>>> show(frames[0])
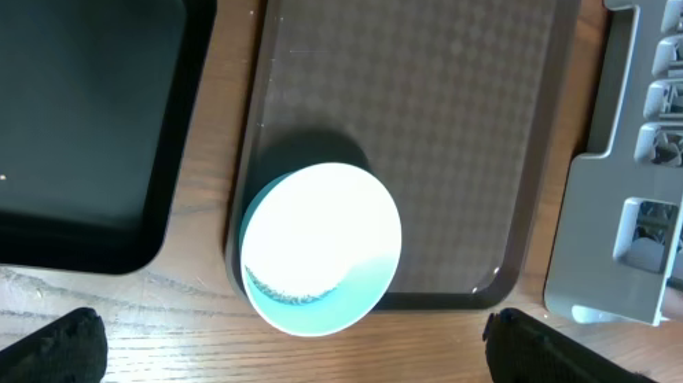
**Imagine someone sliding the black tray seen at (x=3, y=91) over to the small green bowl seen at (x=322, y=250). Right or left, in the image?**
right

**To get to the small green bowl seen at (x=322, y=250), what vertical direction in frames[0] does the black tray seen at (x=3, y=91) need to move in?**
down

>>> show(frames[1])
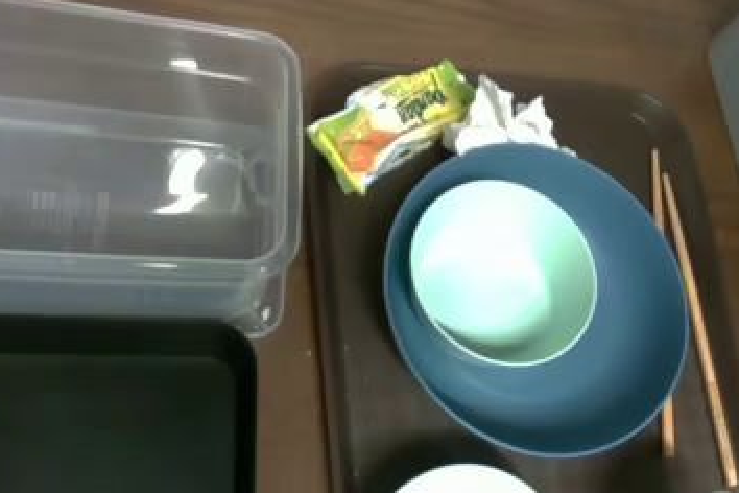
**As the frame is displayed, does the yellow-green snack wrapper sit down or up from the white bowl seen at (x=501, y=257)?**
up

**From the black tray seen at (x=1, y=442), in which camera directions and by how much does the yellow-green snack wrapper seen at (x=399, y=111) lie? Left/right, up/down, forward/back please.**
right 19.7 cm, up 20.4 cm, forward 10.8 cm

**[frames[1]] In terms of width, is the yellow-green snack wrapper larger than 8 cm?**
no

